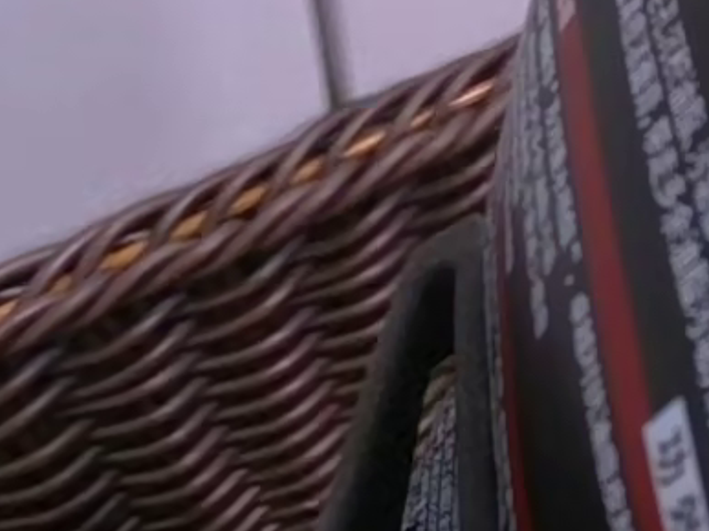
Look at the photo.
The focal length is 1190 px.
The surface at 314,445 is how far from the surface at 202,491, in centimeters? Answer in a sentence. Between the surface at 202,491 and the surface at 314,445, the distance is 2.1 centimeters.
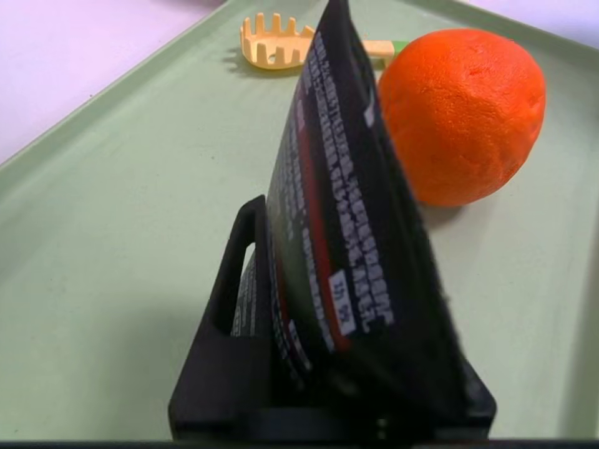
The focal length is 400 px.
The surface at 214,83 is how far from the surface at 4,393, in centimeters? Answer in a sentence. Between the surface at 4,393 and the surface at 214,83, the distance is 19.3 centimeters.
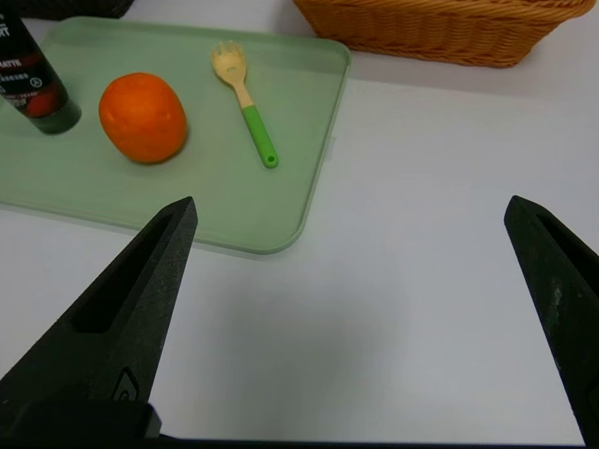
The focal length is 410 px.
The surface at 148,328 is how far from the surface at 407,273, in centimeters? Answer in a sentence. Between the surface at 407,273 and the surface at 148,328, the distance is 26.3 centimeters.
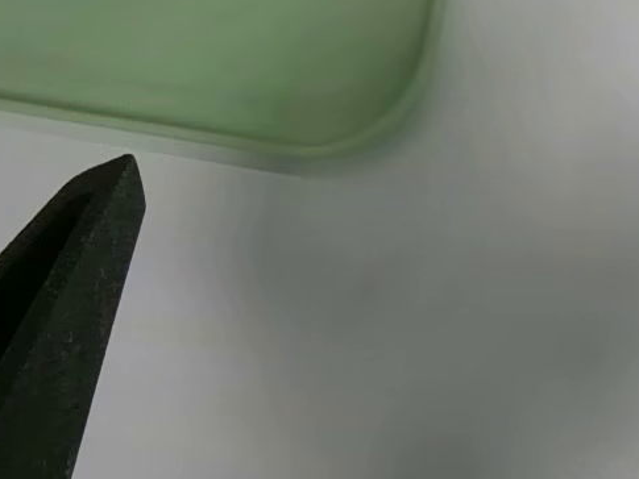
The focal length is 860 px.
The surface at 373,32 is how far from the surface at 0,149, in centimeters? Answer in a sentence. Between the surface at 0,149 and the surface at 373,32, the distance is 12.6 centimeters.
